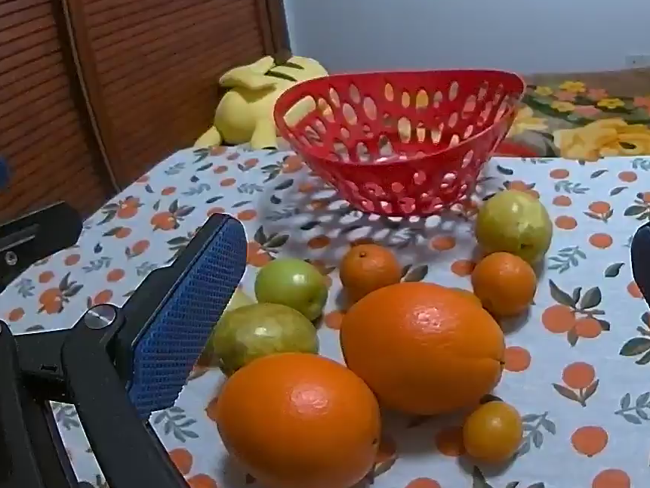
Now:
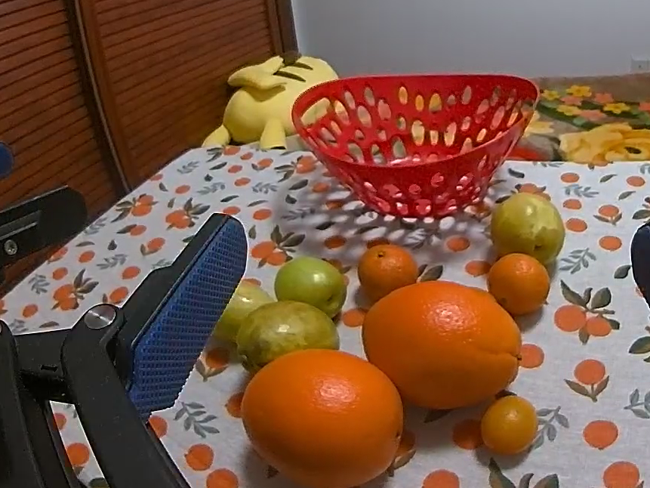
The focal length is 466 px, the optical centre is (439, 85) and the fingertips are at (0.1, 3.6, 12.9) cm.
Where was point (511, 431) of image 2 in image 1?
[494, 437]
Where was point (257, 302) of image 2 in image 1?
[236, 304]
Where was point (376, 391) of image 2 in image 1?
[350, 397]
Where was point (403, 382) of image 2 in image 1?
[381, 387]
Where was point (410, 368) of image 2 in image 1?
[387, 372]
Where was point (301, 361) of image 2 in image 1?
[275, 365]
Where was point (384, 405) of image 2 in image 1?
[359, 411]
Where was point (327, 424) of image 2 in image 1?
[300, 431]
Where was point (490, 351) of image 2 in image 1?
[469, 355]
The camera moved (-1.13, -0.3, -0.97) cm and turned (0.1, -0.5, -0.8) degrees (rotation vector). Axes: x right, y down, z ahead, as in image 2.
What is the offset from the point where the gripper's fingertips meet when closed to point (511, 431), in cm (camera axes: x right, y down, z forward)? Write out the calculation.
Match in image 1: (494, 437)
Lens distortion: too large to triangulate
Estimated depth ≈ 19.6 cm
Right of the camera ≈ 3.9 cm
Down from the camera ≈ 18.4 cm
Offset = (right, down, depth) - fingertips = (3.9, 18.4, 19.6) - (0.1, 3.6, 12.9) = (3.8, 14.8, 6.7) cm
If I closed now, would that point be between the fingertips? no
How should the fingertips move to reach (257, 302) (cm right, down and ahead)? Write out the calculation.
Match in image 1: (236, 304)
Lens distortion: too large to triangulate
Estimated depth ≈ 28.1 cm
Right of the camera ≈ -12.6 cm
Down from the camera ≈ 15.1 cm
Offset = (right, down, depth) - fingertips = (-12.6, 15.1, 28.1) - (0.1, 3.6, 12.9) = (-12.7, 11.5, 15.2) cm
If I closed now, would that point be between the fingertips? no
